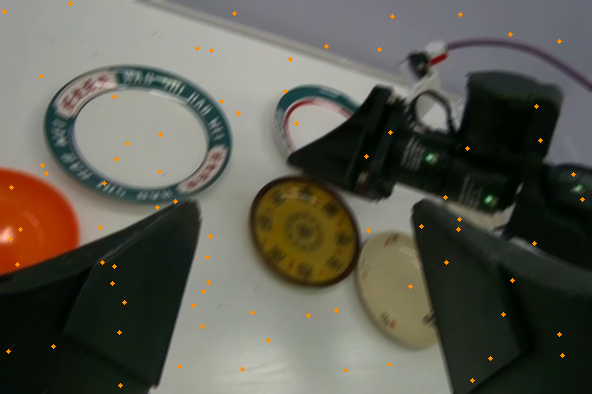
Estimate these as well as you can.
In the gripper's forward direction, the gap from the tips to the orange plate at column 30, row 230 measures 4 in.
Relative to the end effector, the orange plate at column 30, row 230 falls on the left.
